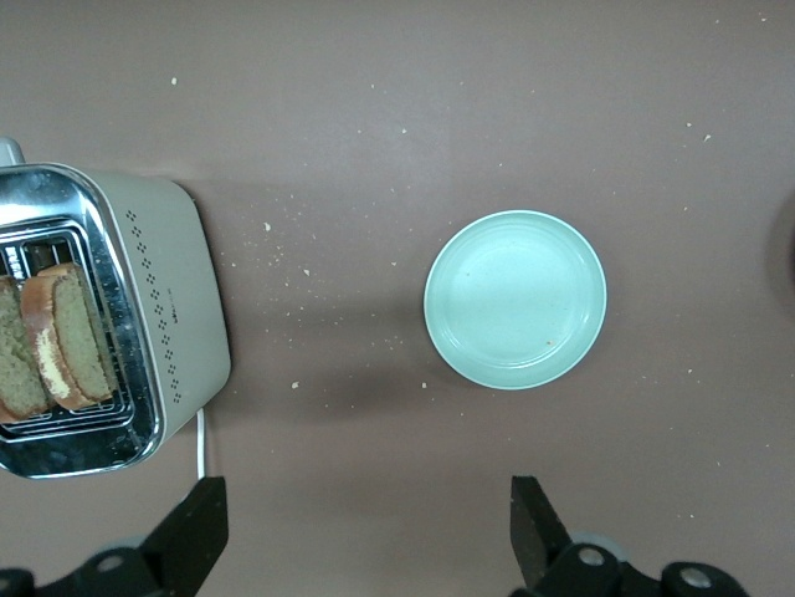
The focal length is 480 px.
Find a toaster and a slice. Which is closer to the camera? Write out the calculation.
Toaster: at (131, 229), depth ≈ 38.2 cm
Slice: at (59, 311), depth ≈ 32.7 cm
Compare the depths: 32.7 < 38.2
Closer to the camera: slice
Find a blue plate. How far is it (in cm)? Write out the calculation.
Position in the image: (517, 289)
Endpoints: (425, 299), (605, 299)
Size in the image = 605 - 425 = 180 px
Real size ≈ 19.8 cm
Distance from the camera = focal length * real size / size in the image = 480 * 19.8 / 180 = 52.8 cm
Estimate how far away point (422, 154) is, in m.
0.516
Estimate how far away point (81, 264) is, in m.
0.357
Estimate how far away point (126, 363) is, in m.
0.372
